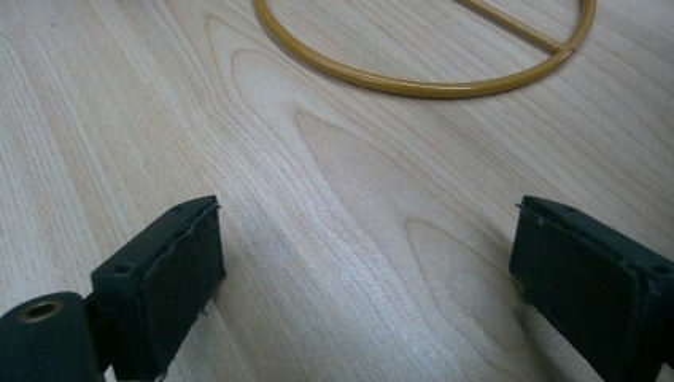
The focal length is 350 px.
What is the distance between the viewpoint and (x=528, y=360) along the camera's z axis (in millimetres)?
93

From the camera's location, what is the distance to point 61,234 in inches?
4.26

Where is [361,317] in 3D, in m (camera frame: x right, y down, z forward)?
(0.007, 0.036, 0.098)

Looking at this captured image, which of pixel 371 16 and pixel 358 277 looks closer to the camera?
pixel 358 277

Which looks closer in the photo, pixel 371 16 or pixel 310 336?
pixel 310 336

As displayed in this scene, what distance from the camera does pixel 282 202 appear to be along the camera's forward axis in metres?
0.115

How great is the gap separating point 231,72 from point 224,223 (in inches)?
2.71

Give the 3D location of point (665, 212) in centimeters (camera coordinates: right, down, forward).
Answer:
(10.9, 0.7, 11.4)

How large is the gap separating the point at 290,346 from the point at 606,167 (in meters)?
0.124

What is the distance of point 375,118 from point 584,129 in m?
0.080

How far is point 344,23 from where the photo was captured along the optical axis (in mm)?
161

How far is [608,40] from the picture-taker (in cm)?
15.6

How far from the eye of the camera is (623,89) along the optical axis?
141 mm

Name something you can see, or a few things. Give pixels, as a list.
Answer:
- ring (414,86)

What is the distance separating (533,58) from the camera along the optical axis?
15.0 cm

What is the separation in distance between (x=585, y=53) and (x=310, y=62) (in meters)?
0.122

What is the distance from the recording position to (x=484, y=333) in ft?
0.315

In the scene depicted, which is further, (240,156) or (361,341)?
(240,156)
